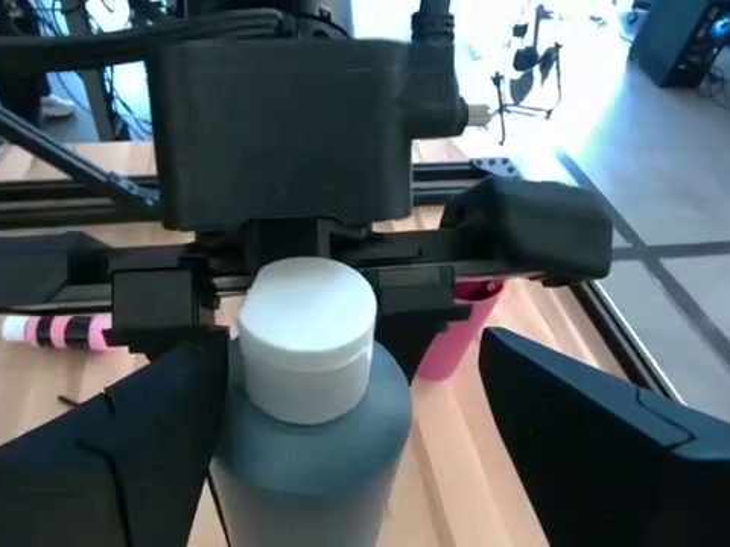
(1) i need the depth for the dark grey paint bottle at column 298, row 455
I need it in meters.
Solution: Approx. 0.095 meters.
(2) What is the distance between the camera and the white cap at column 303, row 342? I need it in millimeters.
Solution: Approx. 85 millimeters.
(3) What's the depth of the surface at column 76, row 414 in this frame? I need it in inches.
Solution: Approx. 2.5 inches.
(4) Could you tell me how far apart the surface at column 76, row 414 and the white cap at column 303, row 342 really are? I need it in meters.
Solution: Approx. 0.036 meters.
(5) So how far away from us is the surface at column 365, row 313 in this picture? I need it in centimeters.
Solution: Approx. 9.3 centimeters.
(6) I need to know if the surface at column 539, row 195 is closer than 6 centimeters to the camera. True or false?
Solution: False.
